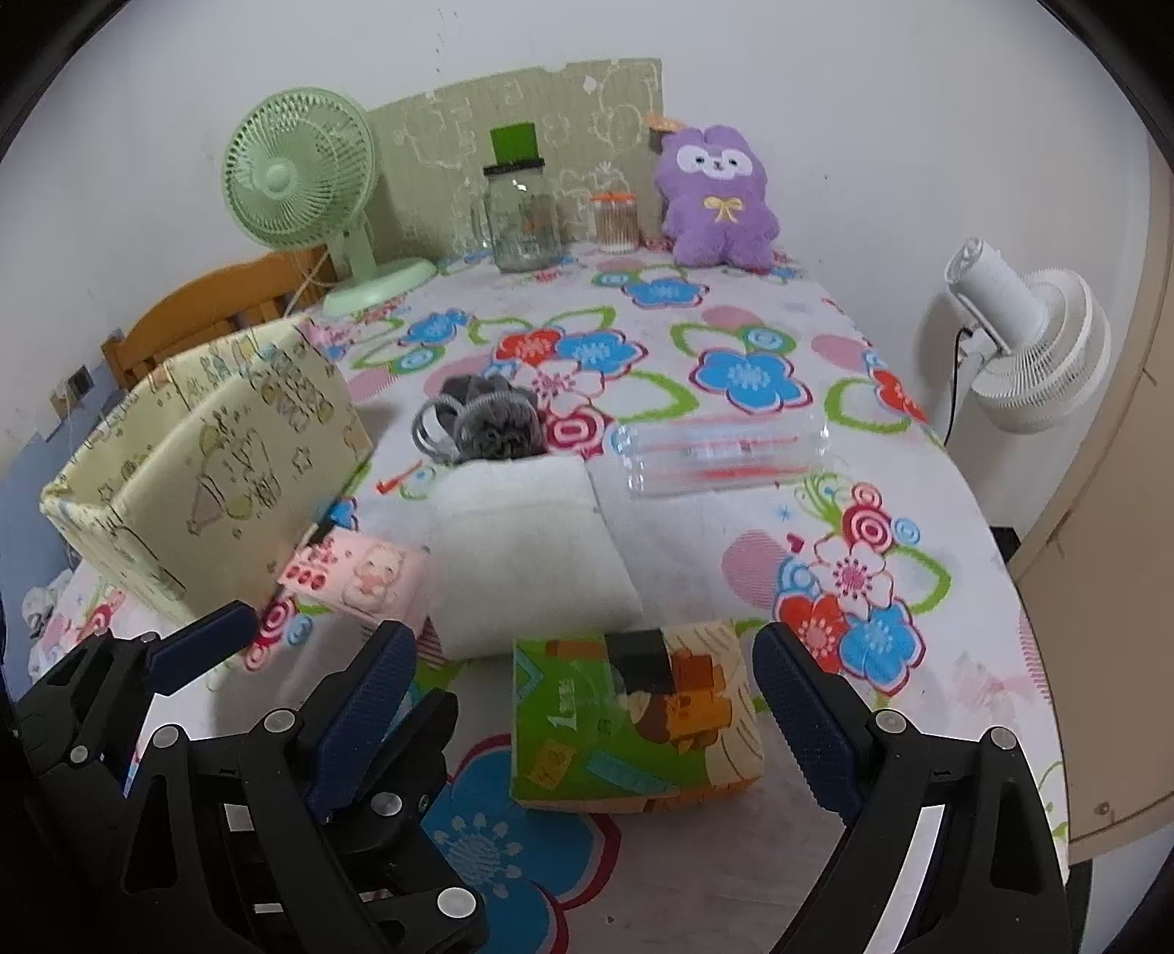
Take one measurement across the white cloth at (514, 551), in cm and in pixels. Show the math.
True span ≈ 6.9 cm
Opposite edges: (431, 569), (608, 533)
Span in the image = √((608 − 431)² + (569 − 533)²) = 181 px
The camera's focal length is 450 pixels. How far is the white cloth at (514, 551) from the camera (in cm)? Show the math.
Distance = focal length × true span / span in the image = 450 × 6.9 / 181 = 17.2 cm
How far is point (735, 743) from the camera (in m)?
0.108
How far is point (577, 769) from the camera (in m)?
0.109
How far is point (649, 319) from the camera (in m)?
0.351
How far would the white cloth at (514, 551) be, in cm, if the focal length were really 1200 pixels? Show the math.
Distance = focal length × true span / span in the image = 1200 × 6.9 / 181 = 45.7 cm
